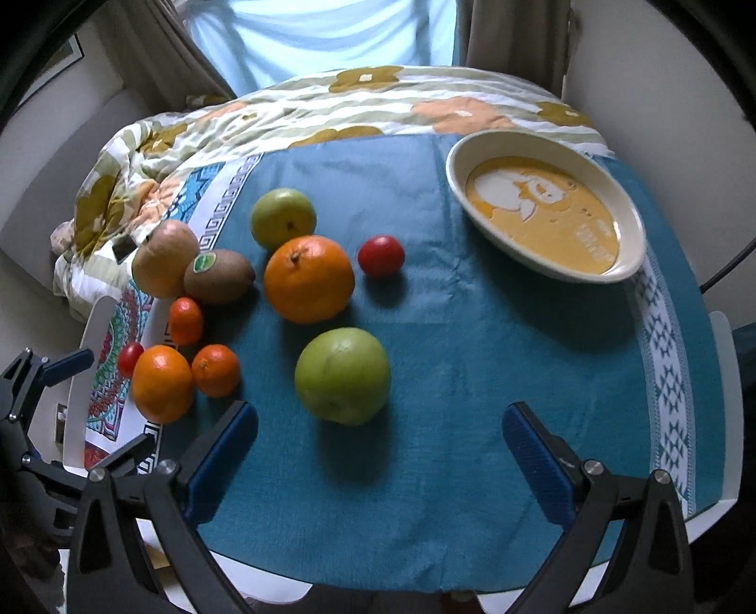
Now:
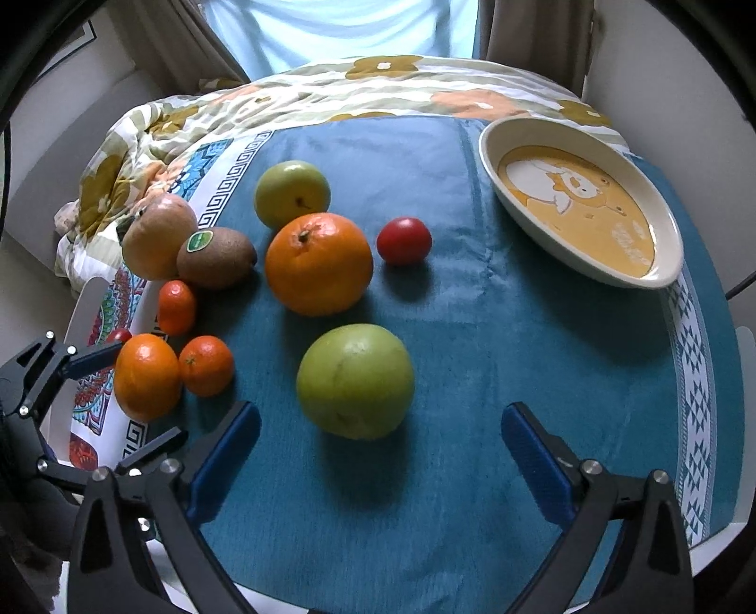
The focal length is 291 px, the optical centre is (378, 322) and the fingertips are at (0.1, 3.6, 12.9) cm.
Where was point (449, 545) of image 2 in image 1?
[431, 516]
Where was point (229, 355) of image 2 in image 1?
[236, 361]
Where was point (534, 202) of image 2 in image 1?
[499, 212]
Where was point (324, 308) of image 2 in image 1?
[315, 317]
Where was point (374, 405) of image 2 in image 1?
[357, 394]
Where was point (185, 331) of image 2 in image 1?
[195, 342]
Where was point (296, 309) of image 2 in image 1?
[291, 319]
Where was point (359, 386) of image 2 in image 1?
[344, 378]
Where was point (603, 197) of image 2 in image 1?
[568, 200]
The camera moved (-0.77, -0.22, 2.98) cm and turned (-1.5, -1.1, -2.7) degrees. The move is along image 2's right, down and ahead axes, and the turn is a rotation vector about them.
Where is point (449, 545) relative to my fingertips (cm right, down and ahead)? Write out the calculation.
Same point in image 1: (431, 516)
Lens distortion: too large to triangulate
Depth by eye ≈ 11.2 cm
Right of the camera ≈ 3.6 cm
Down from the camera ≈ 11.3 cm
From the fingertips = (right, down, depth) - fingertips = (3.6, 11.3, 11.2) - (0.1, 3.6, 12.9) = (3.5, 7.7, -1.7) cm
Would closing now pinch that exact spot? no
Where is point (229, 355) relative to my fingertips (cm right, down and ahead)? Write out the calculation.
Same point in image 1: (236, 361)
Lens distortion: too large to triangulate
Depth by eye ≈ 15.3 cm
Right of the camera ≈ -8.7 cm
Down from the camera ≈ 2.0 cm
From the fingertips = (right, down, depth) - fingertips = (-8.7, 2.0, 15.3) - (0.1, 3.6, 12.9) = (-8.8, -1.6, 2.4) cm
Would closing now pinch that exact spot? no
